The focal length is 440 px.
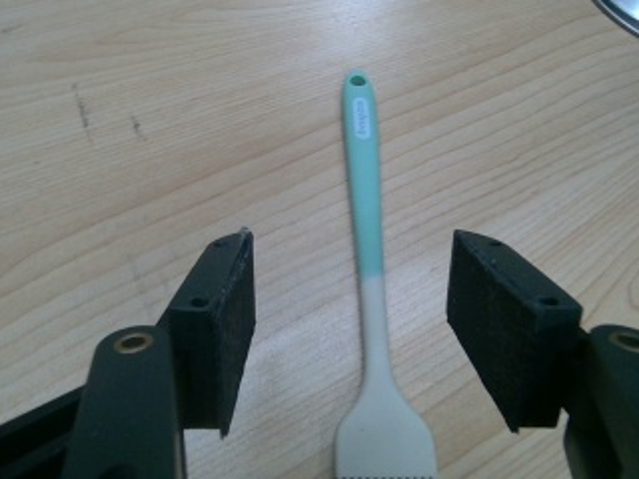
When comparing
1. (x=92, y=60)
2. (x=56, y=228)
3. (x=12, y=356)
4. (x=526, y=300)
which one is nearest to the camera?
(x=526, y=300)

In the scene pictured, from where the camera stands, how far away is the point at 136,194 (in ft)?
0.595

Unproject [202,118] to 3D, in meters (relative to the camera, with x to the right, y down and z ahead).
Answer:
(-0.055, -0.057, 0.202)

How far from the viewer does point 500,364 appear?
8.2cm

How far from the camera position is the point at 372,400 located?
14.4cm

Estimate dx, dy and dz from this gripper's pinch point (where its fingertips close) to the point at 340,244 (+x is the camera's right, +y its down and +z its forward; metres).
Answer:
(0.002, -0.006, 0.062)

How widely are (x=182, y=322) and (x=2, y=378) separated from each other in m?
0.120

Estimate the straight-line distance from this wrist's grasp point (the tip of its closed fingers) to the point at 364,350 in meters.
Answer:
0.053

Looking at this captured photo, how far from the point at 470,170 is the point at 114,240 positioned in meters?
0.155

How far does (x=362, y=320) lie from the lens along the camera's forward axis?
0.524 ft

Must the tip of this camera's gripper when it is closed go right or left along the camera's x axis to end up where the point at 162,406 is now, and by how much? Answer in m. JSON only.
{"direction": "left", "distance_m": 0.026}

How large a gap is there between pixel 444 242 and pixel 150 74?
163mm

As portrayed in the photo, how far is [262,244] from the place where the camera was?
17.4cm

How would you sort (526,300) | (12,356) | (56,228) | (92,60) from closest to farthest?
(526,300) → (12,356) → (56,228) → (92,60)

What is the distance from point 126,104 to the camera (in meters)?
0.204

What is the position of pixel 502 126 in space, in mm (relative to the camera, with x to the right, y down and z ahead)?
(87, -54, 209)

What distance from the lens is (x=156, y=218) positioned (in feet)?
0.581

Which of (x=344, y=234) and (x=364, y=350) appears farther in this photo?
(x=344, y=234)

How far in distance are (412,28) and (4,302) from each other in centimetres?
23.3

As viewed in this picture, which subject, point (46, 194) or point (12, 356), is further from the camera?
point (46, 194)

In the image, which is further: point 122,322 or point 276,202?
point 276,202

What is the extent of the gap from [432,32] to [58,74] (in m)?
0.196

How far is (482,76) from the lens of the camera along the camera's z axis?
0.224 meters

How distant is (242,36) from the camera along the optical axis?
0.752 ft

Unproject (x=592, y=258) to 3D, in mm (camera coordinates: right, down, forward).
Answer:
(111, 8, 179)

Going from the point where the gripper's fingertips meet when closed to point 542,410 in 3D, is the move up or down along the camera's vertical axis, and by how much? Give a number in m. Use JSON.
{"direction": "down", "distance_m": 0.022}

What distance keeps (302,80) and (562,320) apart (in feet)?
0.588
